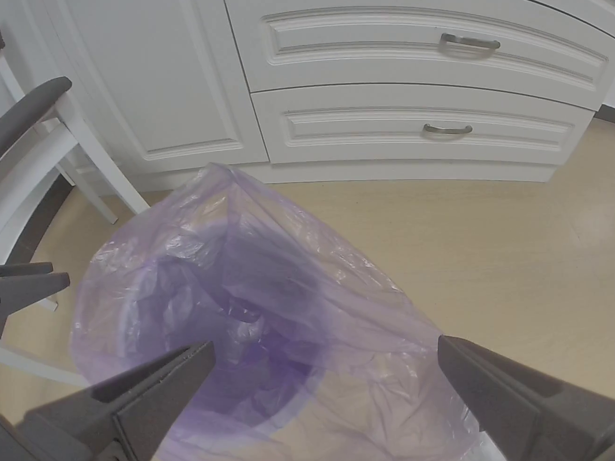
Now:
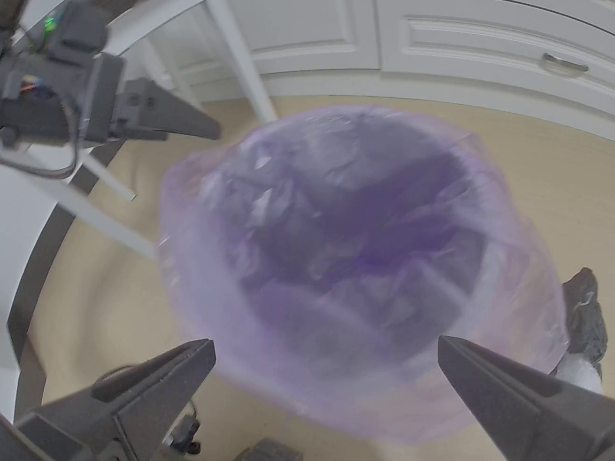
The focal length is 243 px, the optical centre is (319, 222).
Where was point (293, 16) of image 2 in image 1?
[178, 119]
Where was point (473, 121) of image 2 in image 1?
[365, 198]
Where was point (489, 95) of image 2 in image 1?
[378, 170]
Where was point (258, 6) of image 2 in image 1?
[145, 111]
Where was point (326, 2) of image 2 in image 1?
[206, 105]
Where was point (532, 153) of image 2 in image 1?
[424, 221]
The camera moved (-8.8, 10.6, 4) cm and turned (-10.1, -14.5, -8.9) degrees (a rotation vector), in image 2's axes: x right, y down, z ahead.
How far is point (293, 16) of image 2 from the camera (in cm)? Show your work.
In image 1: (178, 119)
Lens distortion: too large to triangulate
Estimated depth ≈ 43.4 cm
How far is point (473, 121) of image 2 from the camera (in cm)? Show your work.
In image 1: (365, 198)
Lens distortion: too large to triangulate
Estimated depth ≈ 47.8 cm
